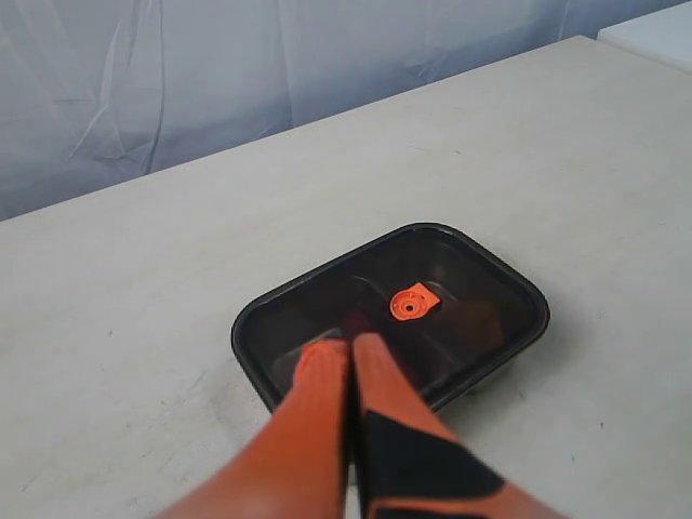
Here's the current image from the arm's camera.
> How far apart are the point at [309, 262] and the point at [195, 238] in real space, point to point? Round it.
13 centimetres.
> Give me the range from the camera to the point at [581, 249]. Round it.
56 centimetres.
> What is the depth value of the point at [223, 116]? Round it.
77 centimetres.
> How much farther from the camera is the point at [309, 262] than the point at [121, 457]? Round it.
15 centimetres.
> Relative to the camera, is the point at [372, 317] nearer than the point at [195, 238]? Return a boolean.
True
> Is distance camera to the point at [607, 287] smaller than 100 centimetres? Return a boolean.
True
> Measure the point at [223, 116] to the point at [581, 249], straight line. Round it.
50 centimetres.
